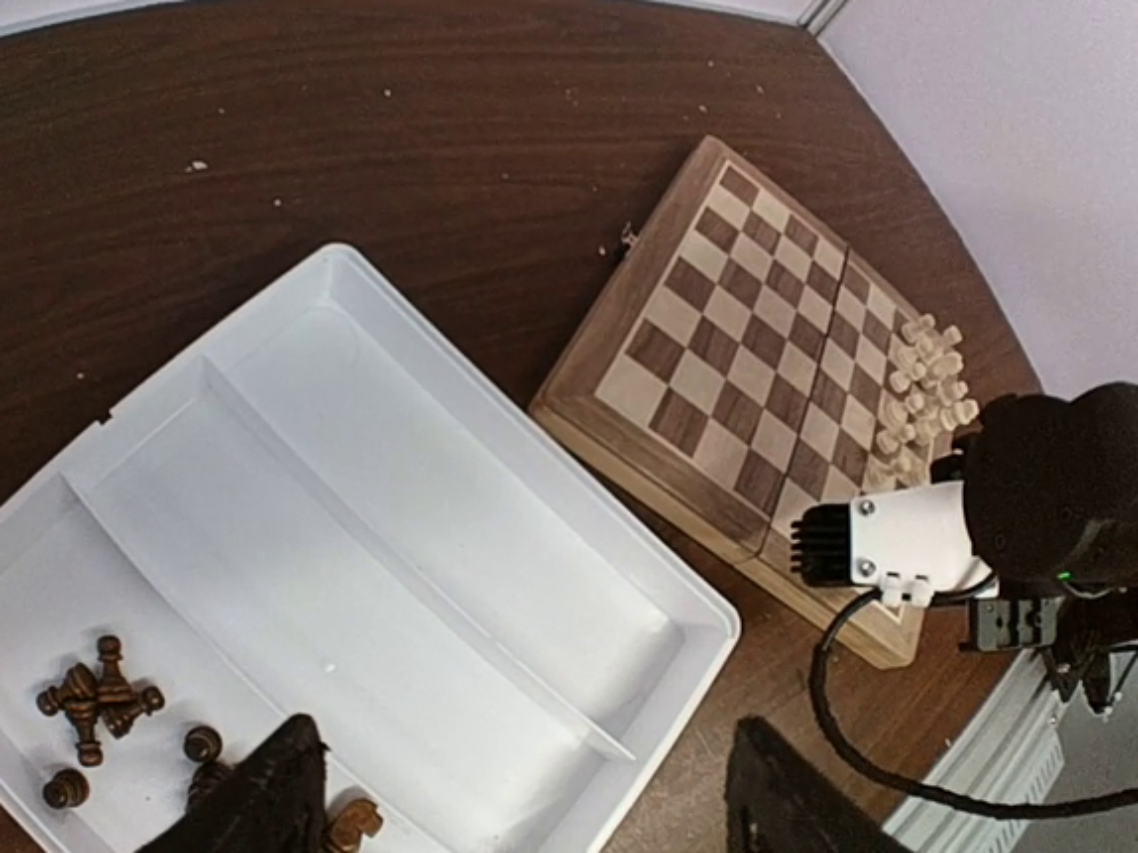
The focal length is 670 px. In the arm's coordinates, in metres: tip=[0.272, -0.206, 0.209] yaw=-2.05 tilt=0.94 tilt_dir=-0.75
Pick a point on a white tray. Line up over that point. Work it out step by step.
White tray: pixel (316, 522)
Where the gripper would land: (369, 726)
Error right in the picture: about -0.031 m
Error up in the picture: about 0.088 m
Picture right, in the arm's axes = (cos(yaw), sin(yaw)) = (cos(-2.05), sin(-2.05)) = (-0.461, -0.887)
Picture up, in the arm's axes = (-sin(yaw), cos(yaw)) = (0.887, -0.461)
Move = error right * picture right + error up * picture up = -0.031 * (-0.461, -0.887) + 0.088 * (0.887, -0.461) = (0.092, -0.013) m
New position = tip + move = (0.272, -0.206) + (0.092, -0.013) = (0.364, -0.219) m
Distance to move = sqrt(0.092^2 + (-0.013)^2) = 0.093 m
Lined up before the move (within 0.02 m)? 0.093 >= 0.02, so no
